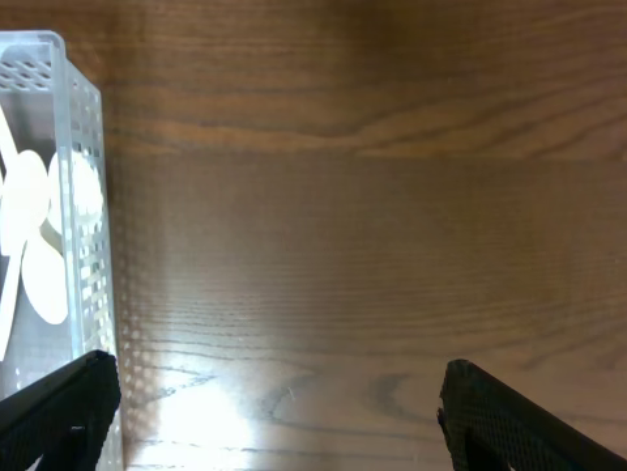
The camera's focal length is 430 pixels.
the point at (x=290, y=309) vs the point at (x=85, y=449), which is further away point at (x=290, y=309)
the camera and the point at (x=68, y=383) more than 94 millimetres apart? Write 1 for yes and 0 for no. 0
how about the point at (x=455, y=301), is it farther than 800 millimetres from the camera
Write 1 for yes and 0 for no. 0
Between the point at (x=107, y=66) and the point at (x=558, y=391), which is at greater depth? point at (x=558, y=391)
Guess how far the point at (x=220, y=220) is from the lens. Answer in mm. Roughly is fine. 334
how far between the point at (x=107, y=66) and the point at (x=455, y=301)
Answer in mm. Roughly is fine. 337
